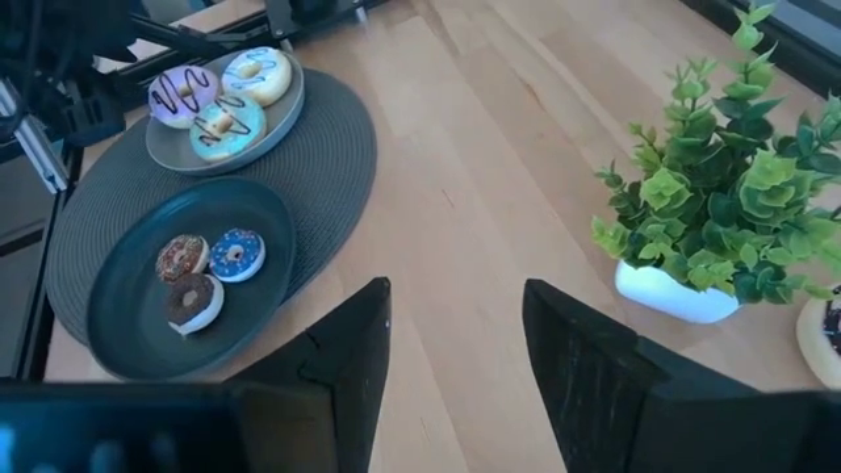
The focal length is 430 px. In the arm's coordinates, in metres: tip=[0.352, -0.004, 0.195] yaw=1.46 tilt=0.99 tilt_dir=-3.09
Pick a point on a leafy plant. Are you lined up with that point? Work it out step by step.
Leafy plant: at (716, 224)
Going straight down, the gripper lands at: (512, 442)
Gap right in the picture: about 0.111 m
Gap up in the picture: about 0.072 m
Picture right, in the arm's axes = (cos(yaw), sin(yaw)) = (cos(1.46), sin(1.46)) = (0.111, 0.994)
Picture up, in the arm's axes = (-sin(yaw), cos(yaw)) = (-0.994, 0.111)
Move = gap right * picture right + gap up * picture up = 0.111 * (0.111, 0.994) + 0.072 * (-0.994, 0.111) = (-0.059, 0.118) m
Goal = tip + move = (0.352, -0.004) + (-0.059, 0.118) = (0.293, 0.114) m
Length of the move = sqrt((-0.059)^2 + 0.118^2) = 0.132 m
Lined up (within 0.02 m)? 0.132 >= 0.02, so no
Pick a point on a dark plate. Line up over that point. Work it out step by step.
Dark plate: at (141, 350)
Going straight down, the gripper lands at: (512, 442)
Gap right in the picture: about -0.288 m
Gap up in the picture: about 0.075 m
Picture right, in the arm's axes = (cos(yaw), sin(yaw)) = (cos(1.46), sin(1.46)) = (0.111, 0.994)
Picture up, in the arm's axes = (-sin(yaw), cos(yaw)) = (-0.994, 0.111)
Move = gap right * picture right + gap up * picture up = -0.288 * (0.111, 0.994) + 0.075 * (-0.994, 0.111) = (-0.107, -0.278) m
Goal = tip + move = (0.352, -0.004) + (-0.107, -0.278) = (0.245, -0.282) m
Length of the move = sqrt((-0.107)^2 + (-0.278)^2) = 0.298 m
Lined up before the move (within 0.02 m)? 0.298 >= 0.02, so no
